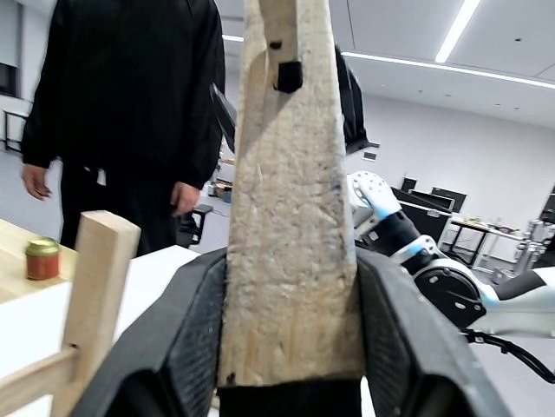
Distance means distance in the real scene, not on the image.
**I want to know how far pixel x=332, y=282 is from pixel x=74, y=316. Round it.**
0.21 m

**Need depth of pixel x=172, y=257 from the camera. Round it.**
0.68 m

**Which sits closer to the camera, pixel x=316, y=363 or pixel x=74, y=316, in this frame?**
pixel x=316, y=363

**Depth to pixel x=244, y=96, please. Round it.**
0.09 m

**Looking at this photo, what's the depth of pixel x=238, y=160? Round it.**
0.09 m

